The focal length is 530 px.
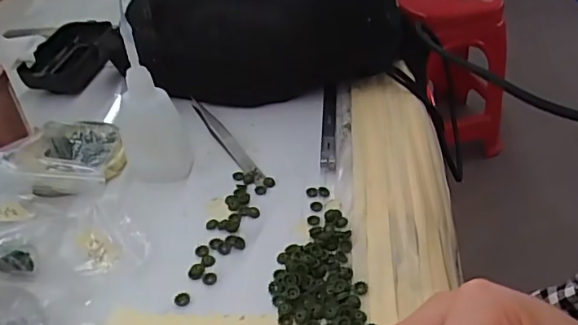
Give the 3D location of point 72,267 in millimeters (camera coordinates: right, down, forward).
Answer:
(-126, 62, 318)

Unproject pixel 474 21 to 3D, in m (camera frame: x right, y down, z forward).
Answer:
(0.498, -0.376, 1.383)

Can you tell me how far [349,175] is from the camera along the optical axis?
0.370 m

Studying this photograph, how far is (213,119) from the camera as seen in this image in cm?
43.1

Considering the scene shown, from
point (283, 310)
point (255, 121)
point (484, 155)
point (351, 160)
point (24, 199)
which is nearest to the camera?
point (283, 310)

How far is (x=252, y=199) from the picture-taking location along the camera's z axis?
35.8cm

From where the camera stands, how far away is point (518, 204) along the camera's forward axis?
1625 mm

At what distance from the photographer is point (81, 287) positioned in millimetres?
303

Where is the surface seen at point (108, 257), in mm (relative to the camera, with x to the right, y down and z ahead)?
(-107, 58, 323)

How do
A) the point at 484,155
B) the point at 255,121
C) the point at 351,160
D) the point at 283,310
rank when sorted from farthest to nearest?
1. the point at 484,155
2. the point at 255,121
3. the point at 351,160
4. the point at 283,310

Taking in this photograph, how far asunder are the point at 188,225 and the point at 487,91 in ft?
4.567

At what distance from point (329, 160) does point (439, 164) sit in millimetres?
81

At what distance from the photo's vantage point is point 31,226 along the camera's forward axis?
320mm

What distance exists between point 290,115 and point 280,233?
142 millimetres

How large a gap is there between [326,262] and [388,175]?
86 millimetres

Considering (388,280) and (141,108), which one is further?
(141,108)

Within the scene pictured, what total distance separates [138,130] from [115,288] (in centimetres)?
10.7

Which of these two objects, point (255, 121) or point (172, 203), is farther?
point (255, 121)

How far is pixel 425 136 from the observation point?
0.406m

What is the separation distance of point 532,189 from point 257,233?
4.932 feet

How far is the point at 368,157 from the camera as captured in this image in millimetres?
374

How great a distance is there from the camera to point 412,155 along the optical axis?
38.1cm

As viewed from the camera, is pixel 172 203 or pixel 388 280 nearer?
pixel 388 280
